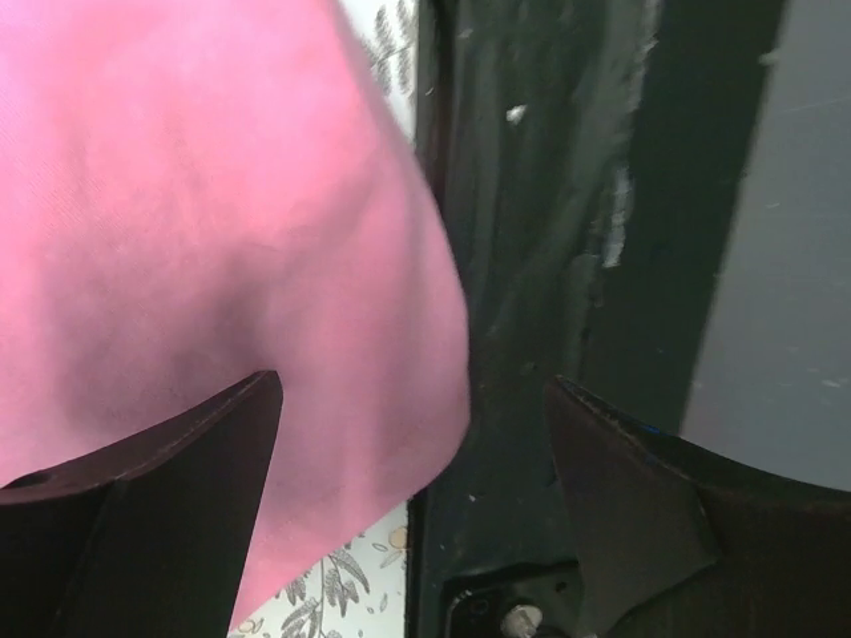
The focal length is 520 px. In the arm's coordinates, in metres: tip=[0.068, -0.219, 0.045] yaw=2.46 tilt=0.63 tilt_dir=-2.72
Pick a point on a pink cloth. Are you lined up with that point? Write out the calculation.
Pink cloth: at (220, 215)
Where the gripper would land if it went straight down: (394, 365)
Gap right in the image ≈ -0.046 m
Gap up in the image ≈ 0.049 m
Image right, in the arm's axes = (cos(yaw), sin(yaw)) = (cos(2.46), sin(2.46)) = (-0.777, 0.630)
Image up, in the arm's axes = (-sin(yaw), cos(yaw)) = (-0.630, -0.777)
Move = gap right × image right + gap up × image up = -0.046 × (-0.777, 0.630) + 0.049 × (-0.630, -0.777) = (0.005, -0.067) m
Goal = tip + move = (0.068, -0.219) + (0.005, -0.067) = (0.073, -0.286) m
Length of the move = √(0.005² + (-0.067)²) = 0.067 m
Lined up (within 0.02 m)? 0.067 ≥ 0.02, so no
